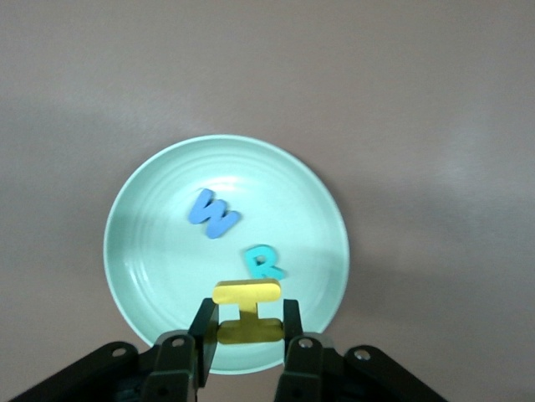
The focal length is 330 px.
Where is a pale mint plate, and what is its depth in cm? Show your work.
Location: (164, 265)
Endpoints: (103, 246), (344, 227)
Apparent span = √((344 − 103)² + (246 − 227)²) = 242 px
Actual span ≈ 19.7 cm
Distance from the camera = focal length × actual span ÷ apparent span = 330 × 19.7 ÷ 242 = 26.9 cm
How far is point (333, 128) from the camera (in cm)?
27.3
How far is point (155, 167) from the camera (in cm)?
26.3
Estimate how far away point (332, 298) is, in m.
0.266
